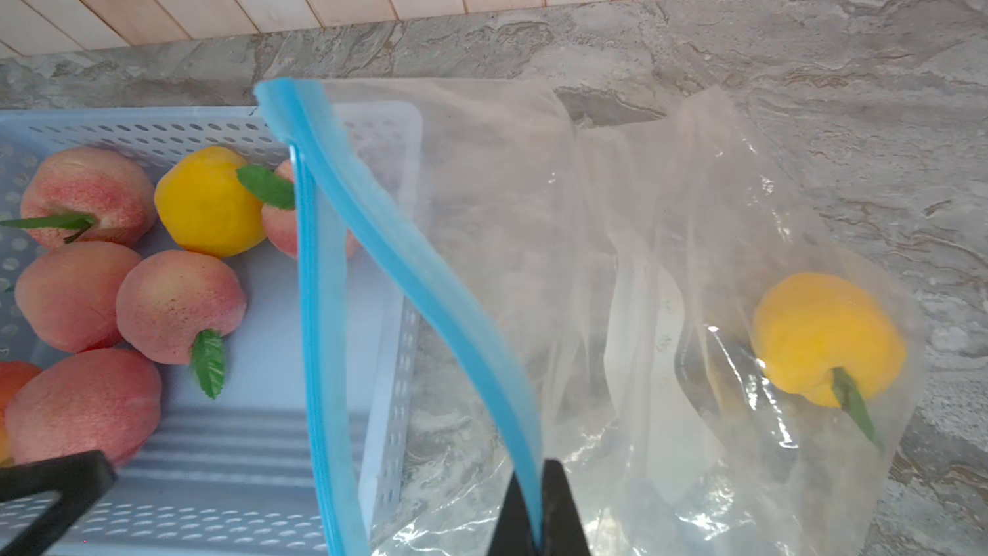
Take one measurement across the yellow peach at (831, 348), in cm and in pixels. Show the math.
Real size ≈ 7.6 cm
Edge pixels: (804, 397), (865, 290)
Size in the image = √((865 - 804)² + (397 - 290)²) = 123 px
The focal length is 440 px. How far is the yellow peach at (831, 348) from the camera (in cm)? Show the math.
Depth = focal length · real size / size in the image = 440 · 7.6 / 123 = 27.2 cm
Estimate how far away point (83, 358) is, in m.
0.289
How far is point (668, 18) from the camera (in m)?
0.419
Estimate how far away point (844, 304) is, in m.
0.276
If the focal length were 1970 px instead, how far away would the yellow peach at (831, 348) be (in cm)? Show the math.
Depth = focal length · real size / size in the image = 1970 · 7.6 / 123 = 121.7 cm
